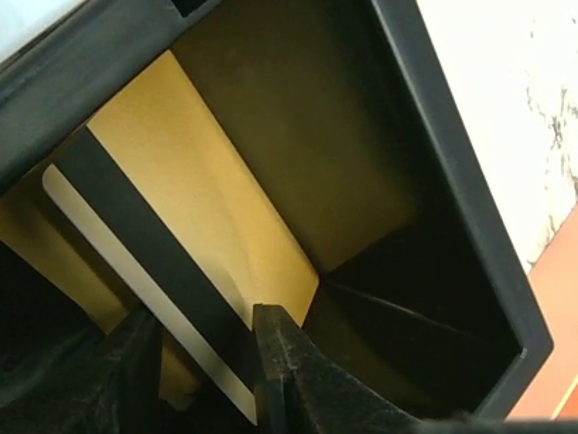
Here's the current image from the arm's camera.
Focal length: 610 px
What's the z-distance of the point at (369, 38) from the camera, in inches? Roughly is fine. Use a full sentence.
The point at (369, 38) is at a depth of 4 inches.

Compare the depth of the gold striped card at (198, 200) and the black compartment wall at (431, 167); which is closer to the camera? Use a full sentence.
In the depth comparison of the gold striped card at (198, 200) and the black compartment wall at (431, 167), the closer one is the black compartment wall.

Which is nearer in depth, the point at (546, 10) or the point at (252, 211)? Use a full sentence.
Of the point at (546, 10) and the point at (252, 211), the shallower in depth is the point at (252, 211).

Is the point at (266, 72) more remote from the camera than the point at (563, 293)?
No

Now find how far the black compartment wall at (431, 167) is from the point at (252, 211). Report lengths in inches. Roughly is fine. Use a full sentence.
The segment joining the point at (252, 211) and the black compartment wall at (431, 167) has a length of 3 inches.

